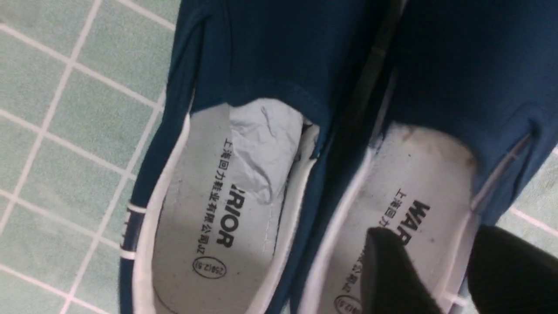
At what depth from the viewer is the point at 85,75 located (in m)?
0.203

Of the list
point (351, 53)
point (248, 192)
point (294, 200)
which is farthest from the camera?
point (248, 192)

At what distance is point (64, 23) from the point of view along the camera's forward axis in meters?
0.199

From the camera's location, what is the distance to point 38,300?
221 millimetres

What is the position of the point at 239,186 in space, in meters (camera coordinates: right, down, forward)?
(-0.020, 0.012, 0.190)

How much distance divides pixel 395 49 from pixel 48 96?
0.575ft

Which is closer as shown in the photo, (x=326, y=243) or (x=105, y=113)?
(x=326, y=243)

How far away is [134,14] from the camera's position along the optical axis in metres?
0.199

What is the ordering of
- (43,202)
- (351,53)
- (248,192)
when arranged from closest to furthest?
(351,53) < (248,192) < (43,202)

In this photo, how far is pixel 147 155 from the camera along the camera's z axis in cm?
15.4

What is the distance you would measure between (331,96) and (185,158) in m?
0.094

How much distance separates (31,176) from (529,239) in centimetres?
27.6

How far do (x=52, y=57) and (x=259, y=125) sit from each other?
115 millimetres

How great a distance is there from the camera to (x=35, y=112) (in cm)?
20.5

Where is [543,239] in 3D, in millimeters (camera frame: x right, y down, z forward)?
(149, 44, 224)

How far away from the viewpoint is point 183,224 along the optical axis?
0.630ft

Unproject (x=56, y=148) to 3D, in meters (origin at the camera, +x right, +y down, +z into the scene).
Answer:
(-0.118, -0.007, 0.208)

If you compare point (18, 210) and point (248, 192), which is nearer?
point (248, 192)

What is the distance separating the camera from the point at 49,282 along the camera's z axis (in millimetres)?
220

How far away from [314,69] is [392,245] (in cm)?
5.6

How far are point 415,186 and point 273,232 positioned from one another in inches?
2.89

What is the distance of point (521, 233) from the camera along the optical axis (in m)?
0.223
